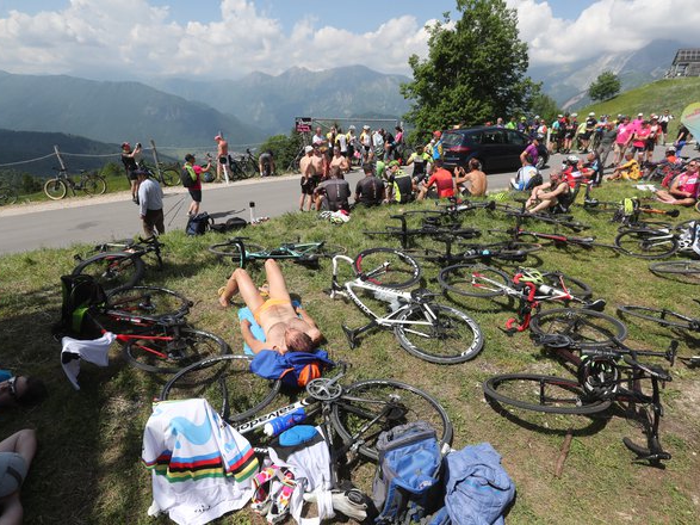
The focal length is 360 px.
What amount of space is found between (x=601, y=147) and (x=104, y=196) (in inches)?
913

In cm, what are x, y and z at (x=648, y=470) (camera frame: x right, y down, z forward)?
(293, 204, 345)

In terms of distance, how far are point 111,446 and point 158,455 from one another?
1.19 m

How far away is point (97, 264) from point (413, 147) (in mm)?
24052

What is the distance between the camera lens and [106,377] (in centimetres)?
467

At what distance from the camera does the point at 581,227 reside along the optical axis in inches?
364

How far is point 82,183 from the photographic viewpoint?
55.6ft

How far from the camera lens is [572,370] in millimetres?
4771

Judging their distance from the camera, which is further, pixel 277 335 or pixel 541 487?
pixel 277 335

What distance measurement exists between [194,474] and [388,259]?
5.35 meters

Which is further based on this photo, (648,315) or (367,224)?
(367,224)

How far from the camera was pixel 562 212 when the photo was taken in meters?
10.0

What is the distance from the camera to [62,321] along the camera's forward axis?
4719mm

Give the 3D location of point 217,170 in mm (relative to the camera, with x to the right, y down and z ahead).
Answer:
(-6917, -4850, 19061)

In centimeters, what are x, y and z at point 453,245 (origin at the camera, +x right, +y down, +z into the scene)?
(249, -41, 853)

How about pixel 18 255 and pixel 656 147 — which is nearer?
pixel 18 255

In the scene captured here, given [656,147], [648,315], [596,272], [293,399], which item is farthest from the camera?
[656,147]

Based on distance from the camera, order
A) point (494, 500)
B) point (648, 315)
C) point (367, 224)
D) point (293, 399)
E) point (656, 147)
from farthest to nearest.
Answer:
point (656, 147)
point (367, 224)
point (648, 315)
point (293, 399)
point (494, 500)

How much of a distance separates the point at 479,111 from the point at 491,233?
30.0 m

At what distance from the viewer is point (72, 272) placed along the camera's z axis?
23.1 ft

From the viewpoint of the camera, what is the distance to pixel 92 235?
10794 mm

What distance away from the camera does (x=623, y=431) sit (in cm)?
385

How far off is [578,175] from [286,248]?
826 centimetres
